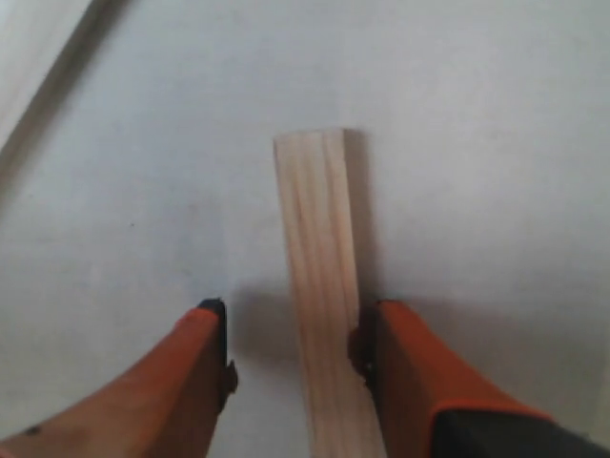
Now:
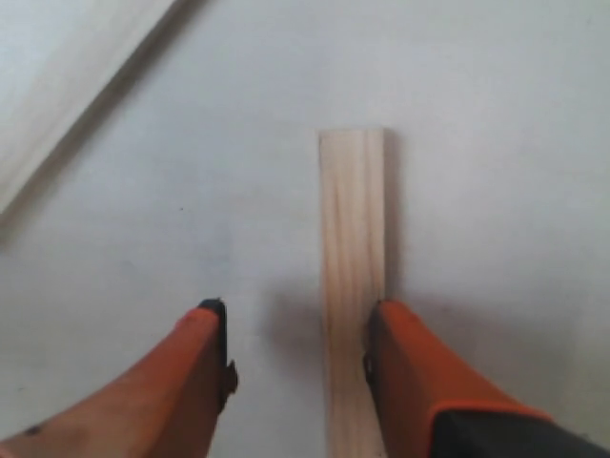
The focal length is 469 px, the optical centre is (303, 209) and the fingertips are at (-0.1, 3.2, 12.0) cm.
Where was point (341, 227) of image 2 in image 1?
[306, 233]
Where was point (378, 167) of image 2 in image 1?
[338, 171]
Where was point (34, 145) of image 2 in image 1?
out of view
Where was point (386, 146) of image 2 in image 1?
[347, 148]
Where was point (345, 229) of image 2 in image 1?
[310, 235]
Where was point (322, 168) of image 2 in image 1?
[280, 174]
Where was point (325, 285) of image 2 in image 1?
[294, 290]
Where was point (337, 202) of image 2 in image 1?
[300, 208]
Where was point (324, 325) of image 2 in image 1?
[297, 330]
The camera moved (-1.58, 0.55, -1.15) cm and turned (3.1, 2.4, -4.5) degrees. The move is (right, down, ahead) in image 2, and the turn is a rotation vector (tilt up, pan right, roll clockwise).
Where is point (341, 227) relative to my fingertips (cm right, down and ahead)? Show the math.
In image 1: (306, 233)
Lens distortion: small
Corrected for the turn = (306, 233) rotated by (-3.1, -2.4, 4.5) degrees = (283, 258)
Disparity in x = 283 - 341 = -58 px
Pixels from centre = 283 - 303 = -20 px
Depth = (focal length × move right - pixels from centre × move ahead) / disparity = (469 × (-1.58) - (-20) × (-1.15)) / (-58) = (-741.02 - 23) / (-58) = -764.02 / (-58) = 13.2 cm
Right of the camera = (x - centre x) × depth / focal length = (341 - 303) × 13.2 / 469 = 1.1 cm
Down from the camera = (y - centre y) × depth / focal length = (227 - 209) × 13.2 / 469 = 0.5 cm
From the fingertips = (right, down, depth) - fingertips = (1.1, 0.5, 13.2) - (-0.1, 3.2, 12.0) = (1.2, -2.7, 1.2) cm
Would closing now pinch that exact spot? no
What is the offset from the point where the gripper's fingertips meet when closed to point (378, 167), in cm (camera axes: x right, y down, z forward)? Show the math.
In image 1: (338, 171)
Lens distortion: small
Corrected for the turn = (338, 171) rotated by (-3.1, -2.4, 4.5) degrees = (320, 199)
Disparity in x = 320 - 378 = -58 px
Pixels from centre = 320 - 303 = 17 px
Depth = (focal length × move right - pixels from centre × move ahead) / disparity = (469 × (-1.58) - 17 × (-1.15)) / (-58) = (-741.02 - (-19.55)) / (-58) = -721.47 / (-58) = 12.4 cm
Right of the camera = (x - centre x) × depth / focal length = (378 - 303) × 12.4 / 469 = 2.0 cm
Down from the camera = (y - centre y) × depth / focal length = (167 - 209) × 12.4 / 469 = -1.1 cm
From the fingertips = (right, down, depth) - fingertips = (2.0, -1.1, 12.4) - (-0.1, 3.2, 12.0) = (2.1, -4.3, 0.4) cm
Would closing now pinch that exact spot? no
